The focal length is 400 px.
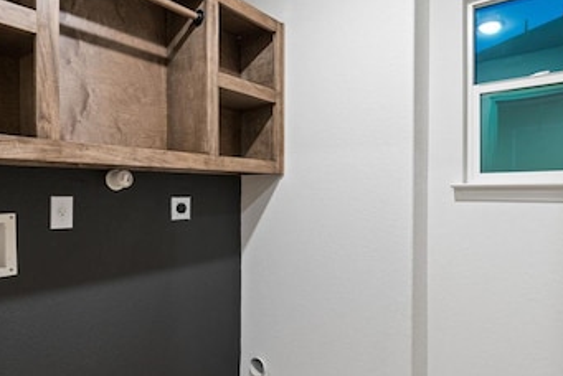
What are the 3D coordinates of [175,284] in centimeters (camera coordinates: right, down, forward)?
(-52, 47, 193)

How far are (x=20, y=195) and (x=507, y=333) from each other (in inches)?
78.8

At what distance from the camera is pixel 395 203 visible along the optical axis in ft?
5.75

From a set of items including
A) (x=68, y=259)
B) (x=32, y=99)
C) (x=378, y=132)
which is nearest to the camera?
(x=32, y=99)

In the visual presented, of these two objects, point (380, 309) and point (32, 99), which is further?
point (380, 309)

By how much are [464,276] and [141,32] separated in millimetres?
1805

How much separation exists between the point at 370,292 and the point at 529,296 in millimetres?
632

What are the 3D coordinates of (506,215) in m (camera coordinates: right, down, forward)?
(0.94, 0.11, 1.70)

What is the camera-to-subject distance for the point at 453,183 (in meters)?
1.80

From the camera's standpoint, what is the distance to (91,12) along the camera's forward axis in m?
1.56

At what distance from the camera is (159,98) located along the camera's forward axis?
181 cm

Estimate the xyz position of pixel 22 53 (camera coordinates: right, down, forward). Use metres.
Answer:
(-0.88, -0.46, 1.31)

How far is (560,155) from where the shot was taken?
1654mm

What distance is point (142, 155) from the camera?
142cm

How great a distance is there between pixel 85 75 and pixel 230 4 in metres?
0.71

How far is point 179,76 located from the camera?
5.86ft

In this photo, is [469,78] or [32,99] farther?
[469,78]

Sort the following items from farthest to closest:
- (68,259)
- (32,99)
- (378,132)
1. (378,132)
2. (68,259)
3. (32,99)

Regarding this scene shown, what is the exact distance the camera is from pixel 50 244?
147cm

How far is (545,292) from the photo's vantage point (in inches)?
63.6

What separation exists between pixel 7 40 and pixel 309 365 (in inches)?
73.9

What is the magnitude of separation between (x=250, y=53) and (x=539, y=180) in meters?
1.52

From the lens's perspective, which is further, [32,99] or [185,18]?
[185,18]
